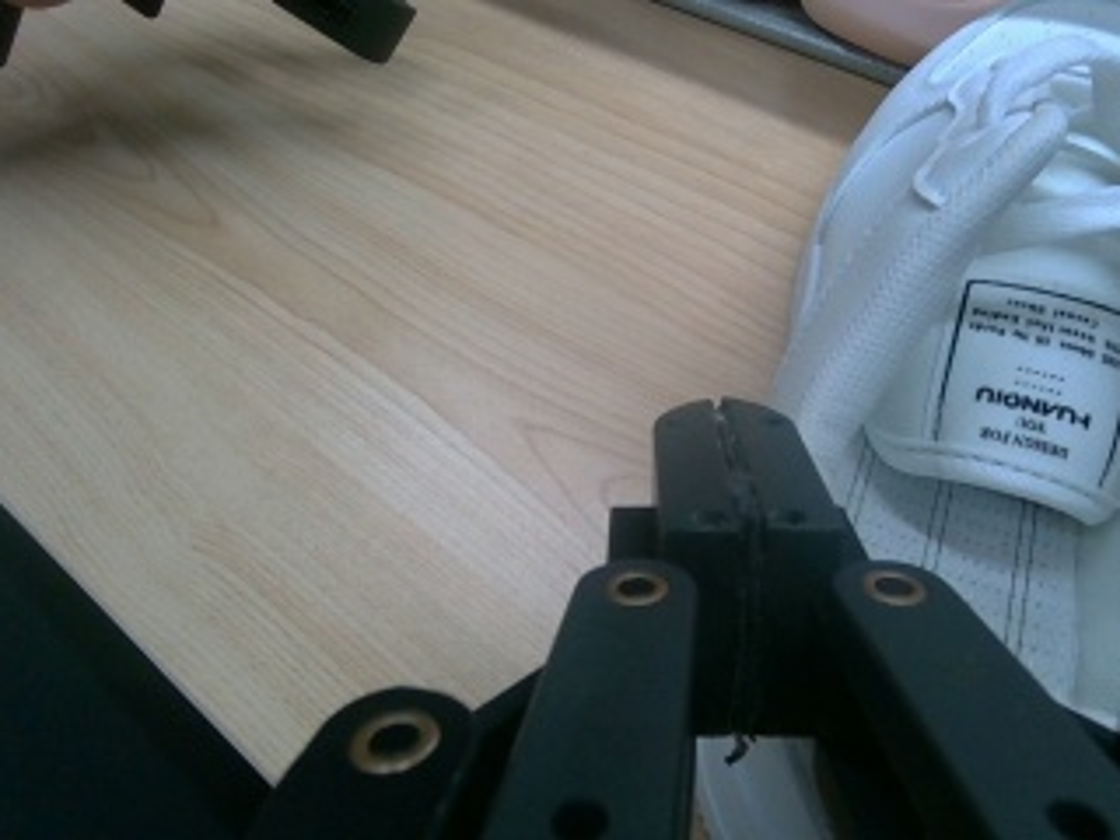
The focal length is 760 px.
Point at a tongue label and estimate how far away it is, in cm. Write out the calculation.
Pixel: (1037, 365)
Edge pixels: (1015, 463), (1060, 294)
Apparent size = √((1060 − 1015)² + (463 − 294)²) = 175 px
Real size ≈ 3.8 cm
Depth = focal length × real size ÷ apparent size = 760 × 3.8 ÷ 175 = 16.5 cm
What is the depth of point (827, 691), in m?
0.076
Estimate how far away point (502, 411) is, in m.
0.214
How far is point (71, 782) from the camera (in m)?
0.161
